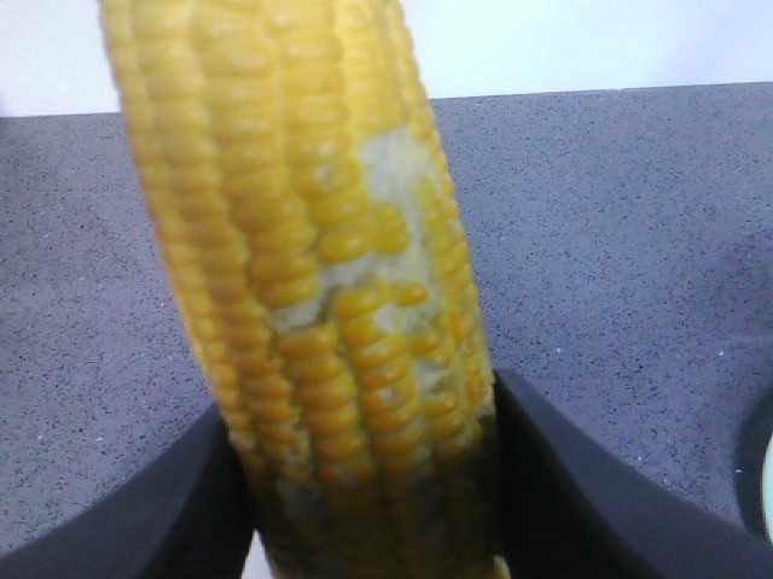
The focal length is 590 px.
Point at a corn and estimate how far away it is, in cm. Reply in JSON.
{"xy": [298, 187], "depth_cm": 7.5}
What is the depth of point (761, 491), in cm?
35.9
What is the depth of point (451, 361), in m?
0.089
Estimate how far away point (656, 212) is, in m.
0.477
